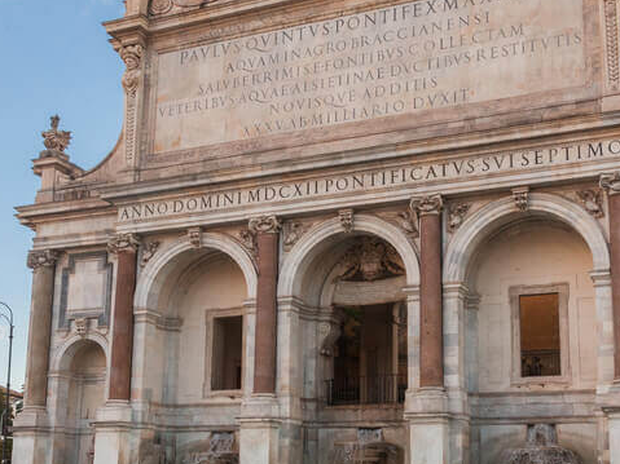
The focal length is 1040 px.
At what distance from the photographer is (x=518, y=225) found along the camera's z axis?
26.2 m

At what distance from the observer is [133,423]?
2960 cm

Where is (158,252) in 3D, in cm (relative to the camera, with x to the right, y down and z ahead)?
(-433, 57, 3050)

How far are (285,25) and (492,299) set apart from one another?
397 inches

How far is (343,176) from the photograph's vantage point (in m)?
27.4

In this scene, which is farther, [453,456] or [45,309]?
[45,309]

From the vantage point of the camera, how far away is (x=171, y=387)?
1223 inches

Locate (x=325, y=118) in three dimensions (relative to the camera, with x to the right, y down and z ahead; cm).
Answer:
(43, -315, 2880)

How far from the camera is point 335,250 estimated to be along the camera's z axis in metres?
28.8

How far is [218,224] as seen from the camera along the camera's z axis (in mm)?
29371

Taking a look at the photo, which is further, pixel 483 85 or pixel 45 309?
pixel 45 309

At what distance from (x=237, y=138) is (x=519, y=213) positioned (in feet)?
29.7

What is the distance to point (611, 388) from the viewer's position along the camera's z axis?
22862 millimetres

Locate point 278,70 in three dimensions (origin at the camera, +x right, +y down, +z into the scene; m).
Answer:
(-0.90, -4.66, 29.97)

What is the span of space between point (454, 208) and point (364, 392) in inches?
299

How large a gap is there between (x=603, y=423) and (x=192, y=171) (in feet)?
44.0

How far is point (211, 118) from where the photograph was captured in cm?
3085

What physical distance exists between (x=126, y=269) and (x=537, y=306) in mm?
11828

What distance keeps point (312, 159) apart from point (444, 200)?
3807 millimetres

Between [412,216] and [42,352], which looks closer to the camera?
[412,216]

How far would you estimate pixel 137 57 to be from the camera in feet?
106
